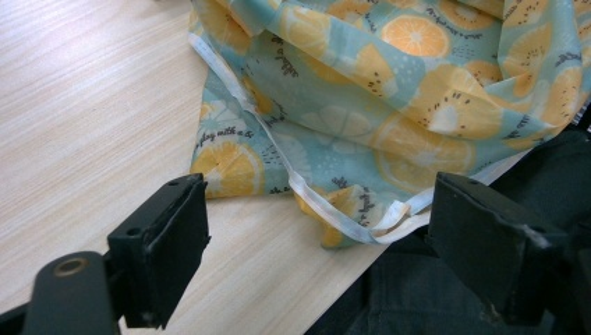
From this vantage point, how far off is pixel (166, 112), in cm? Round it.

19 centimeters

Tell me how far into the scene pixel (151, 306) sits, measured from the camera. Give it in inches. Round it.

3 inches

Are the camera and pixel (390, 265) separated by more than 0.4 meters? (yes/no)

No

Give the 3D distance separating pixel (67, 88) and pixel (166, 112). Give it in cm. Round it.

7 centimeters

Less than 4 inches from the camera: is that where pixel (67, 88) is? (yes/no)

No

